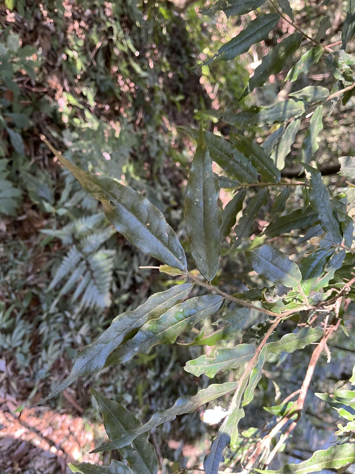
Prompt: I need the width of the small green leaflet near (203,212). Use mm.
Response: 21 mm.

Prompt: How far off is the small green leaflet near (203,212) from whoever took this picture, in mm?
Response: 199 mm.

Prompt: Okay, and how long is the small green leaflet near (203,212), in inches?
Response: 3.5 in.

